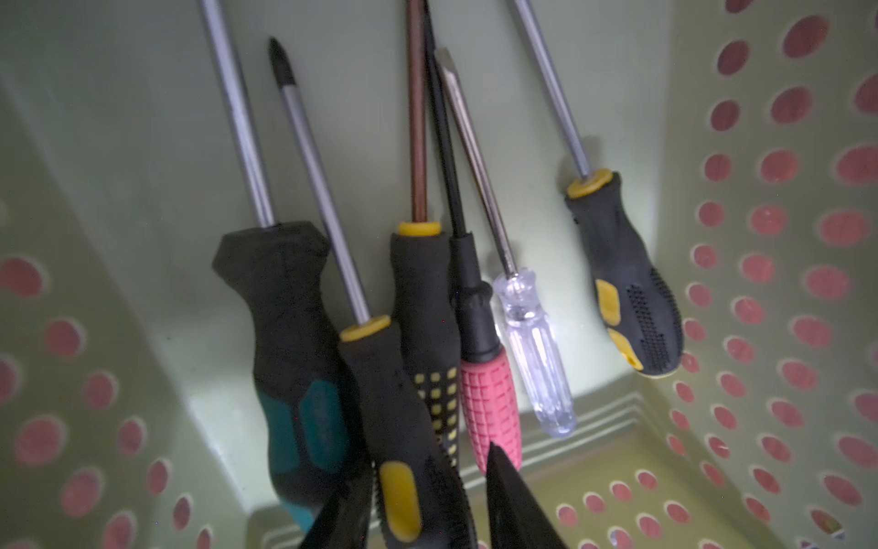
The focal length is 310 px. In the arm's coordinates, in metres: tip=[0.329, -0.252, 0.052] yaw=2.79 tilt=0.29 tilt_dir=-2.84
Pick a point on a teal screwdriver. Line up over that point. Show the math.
Teal screwdriver: pixel (270, 260)
Going straight down, the gripper lands at: (434, 453)
Gap right in the image ≈ -0.040 m
Gap up in the image ≈ 0.058 m
Image right, in the arm's axes = (cos(yaw), sin(yaw)) = (cos(2.79), sin(2.79)) = (-0.939, 0.344)
Image up, in the arm's axes = (-sin(yaw), cos(yaw)) = (-0.344, -0.939)
Move = gap right * image right + gap up * image up = -0.040 * (-0.939, 0.344) + 0.058 * (-0.344, -0.939) = (0.018, -0.068) m
Goal = tip + move = (0.329, -0.252) + (0.018, -0.068) = (0.347, -0.320) m
Distance to move = sqrt(0.018^2 + (-0.068)^2) = 0.070 m
Lined up to begin with (within 0.02 m)? 0.070 >= 0.02, so no
